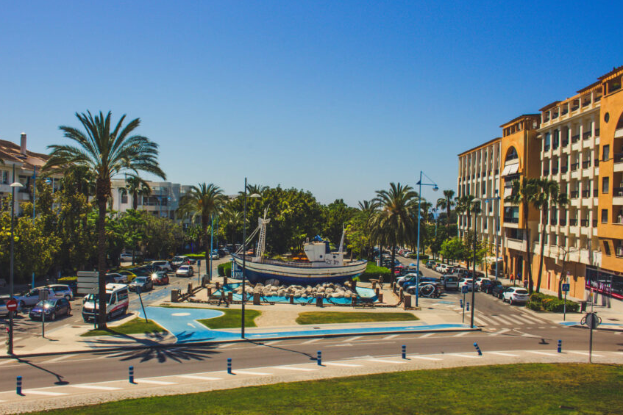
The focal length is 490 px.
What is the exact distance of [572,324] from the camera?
37108 mm

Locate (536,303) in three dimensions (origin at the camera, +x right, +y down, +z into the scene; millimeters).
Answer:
(20039, 8603, 44002)

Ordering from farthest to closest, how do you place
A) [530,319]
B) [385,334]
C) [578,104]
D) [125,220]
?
[125,220] > [578,104] > [530,319] > [385,334]

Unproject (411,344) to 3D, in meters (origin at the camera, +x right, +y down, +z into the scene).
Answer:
(5.94, 8.15, 29.14)

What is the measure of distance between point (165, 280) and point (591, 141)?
157ft

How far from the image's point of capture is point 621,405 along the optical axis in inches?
717

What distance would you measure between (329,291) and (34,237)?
27837 millimetres

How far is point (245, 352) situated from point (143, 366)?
218 inches

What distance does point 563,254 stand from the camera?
5518 cm

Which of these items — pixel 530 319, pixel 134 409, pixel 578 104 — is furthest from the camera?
pixel 578 104

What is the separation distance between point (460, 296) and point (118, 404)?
4141 cm

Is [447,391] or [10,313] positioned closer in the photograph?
[447,391]

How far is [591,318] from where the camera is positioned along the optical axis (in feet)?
78.3

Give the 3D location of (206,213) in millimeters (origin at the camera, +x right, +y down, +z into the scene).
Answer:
(-13437, 761, 61605)

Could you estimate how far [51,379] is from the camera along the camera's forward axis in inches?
826

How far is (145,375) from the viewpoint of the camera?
2183cm

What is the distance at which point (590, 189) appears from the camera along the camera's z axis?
51667 millimetres

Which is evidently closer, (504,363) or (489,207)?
(504,363)

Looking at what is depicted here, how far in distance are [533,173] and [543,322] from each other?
31100 millimetres

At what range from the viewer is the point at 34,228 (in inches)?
1696

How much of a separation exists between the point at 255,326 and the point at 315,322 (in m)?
4.45

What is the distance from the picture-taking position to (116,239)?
205ft

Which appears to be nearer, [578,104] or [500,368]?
[500,368]
